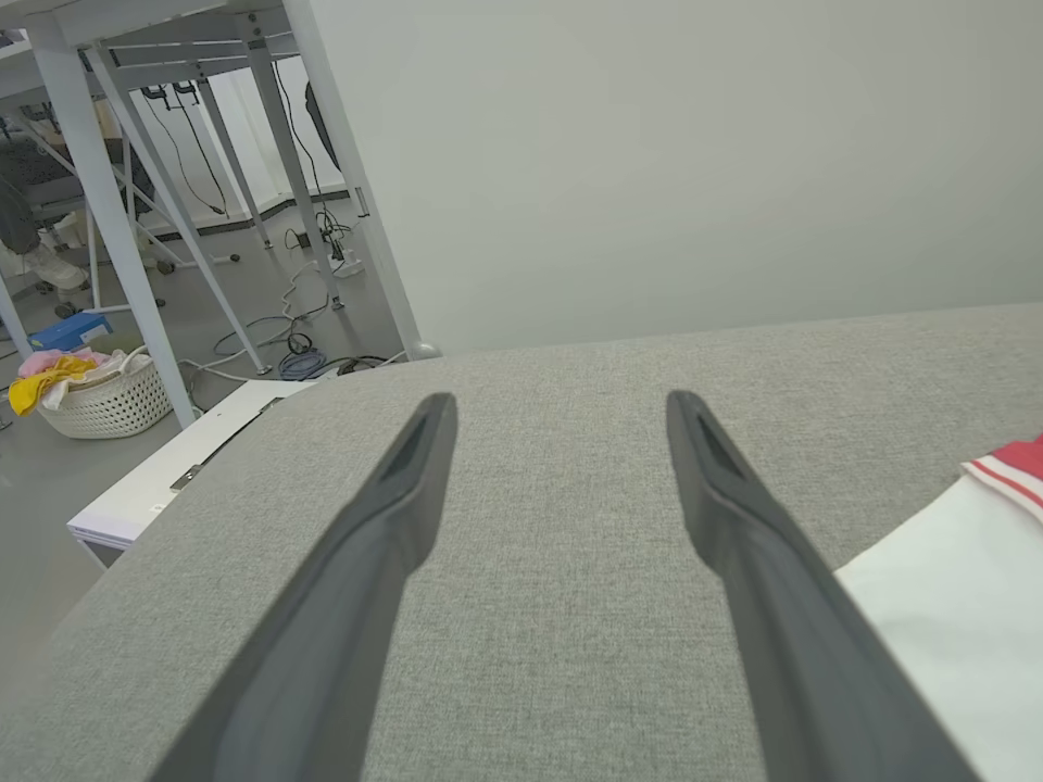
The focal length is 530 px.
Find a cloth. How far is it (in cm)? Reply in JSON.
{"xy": [29, 387], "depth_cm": 105.3}
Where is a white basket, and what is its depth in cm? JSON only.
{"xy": [107, 411], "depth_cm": 110.6}
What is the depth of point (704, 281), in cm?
61.3
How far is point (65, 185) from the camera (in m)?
1.956
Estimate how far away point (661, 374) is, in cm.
34.5
